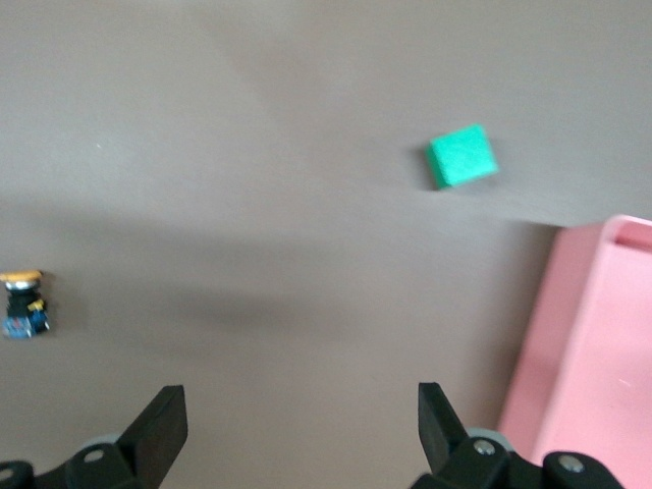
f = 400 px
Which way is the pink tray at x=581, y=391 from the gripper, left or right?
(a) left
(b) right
(b) right
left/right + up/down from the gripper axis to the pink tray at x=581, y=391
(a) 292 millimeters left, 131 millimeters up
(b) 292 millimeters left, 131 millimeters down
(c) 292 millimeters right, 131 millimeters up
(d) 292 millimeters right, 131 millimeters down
(d) 292 millimeters right, 131 millimeters down
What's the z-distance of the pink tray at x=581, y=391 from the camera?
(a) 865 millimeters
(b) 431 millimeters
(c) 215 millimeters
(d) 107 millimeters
(b) 431 millimeters
